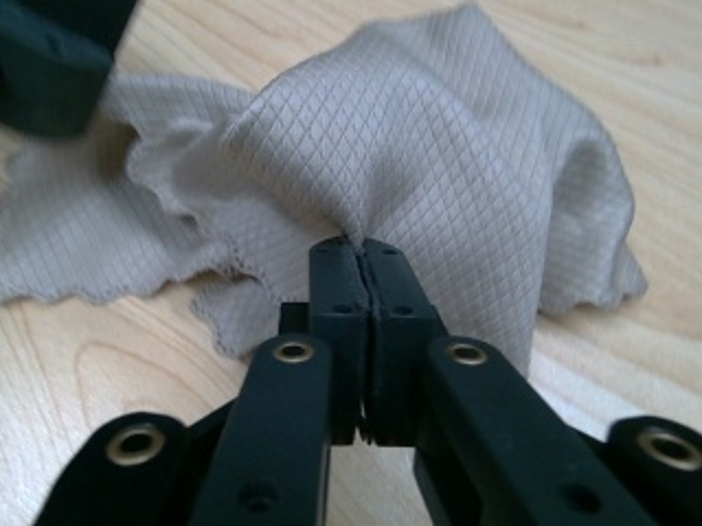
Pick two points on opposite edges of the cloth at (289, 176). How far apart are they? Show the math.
Physical size ≈ 18.4 cm
Endpoints: (13, 160), (630, 197)
Size in the image = √((630 - 13)² + (197 - 160)²) = 618 px
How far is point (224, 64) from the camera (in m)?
0.186
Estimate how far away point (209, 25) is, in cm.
19.9
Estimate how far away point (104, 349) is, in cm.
12.7
